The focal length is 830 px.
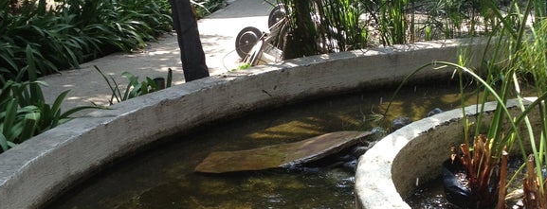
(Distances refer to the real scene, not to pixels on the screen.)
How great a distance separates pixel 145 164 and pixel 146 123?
0.25 meters

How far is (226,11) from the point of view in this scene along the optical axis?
11.7 metres

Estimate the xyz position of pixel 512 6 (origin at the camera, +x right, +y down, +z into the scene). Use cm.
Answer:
(93, -39, 323)

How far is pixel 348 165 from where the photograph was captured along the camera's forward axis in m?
4.73

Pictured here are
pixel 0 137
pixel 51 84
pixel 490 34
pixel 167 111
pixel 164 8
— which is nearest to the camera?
pixel 490 34

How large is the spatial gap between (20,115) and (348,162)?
74.2 inches

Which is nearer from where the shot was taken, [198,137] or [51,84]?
[198,137]

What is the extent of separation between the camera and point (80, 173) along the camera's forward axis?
14.9 ft

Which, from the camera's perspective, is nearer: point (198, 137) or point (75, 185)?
point (75, 185)

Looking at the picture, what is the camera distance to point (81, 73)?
23.2 ft

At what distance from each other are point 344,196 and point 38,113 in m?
1.75

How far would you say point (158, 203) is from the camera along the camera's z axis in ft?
14.4

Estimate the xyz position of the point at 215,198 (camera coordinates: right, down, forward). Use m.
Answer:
(-0.31, 0.50, 4.40)

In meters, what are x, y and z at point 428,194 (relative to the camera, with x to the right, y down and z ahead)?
(0.78, 0.45, 4.13)

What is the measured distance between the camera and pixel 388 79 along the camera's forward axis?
6413mm

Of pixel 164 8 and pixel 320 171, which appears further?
pixel 164 8

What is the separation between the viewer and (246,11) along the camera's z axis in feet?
38.0

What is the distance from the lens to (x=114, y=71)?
717 centimetres

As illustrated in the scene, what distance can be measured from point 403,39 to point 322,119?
142 centimetres

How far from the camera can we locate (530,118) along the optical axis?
4459 millimetres

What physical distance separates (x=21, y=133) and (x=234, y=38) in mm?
4682

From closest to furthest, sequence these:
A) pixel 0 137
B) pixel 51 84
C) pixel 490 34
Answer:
pixel 490 34, pixel 0 137, pixel 51 84

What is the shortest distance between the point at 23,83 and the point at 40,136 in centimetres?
71
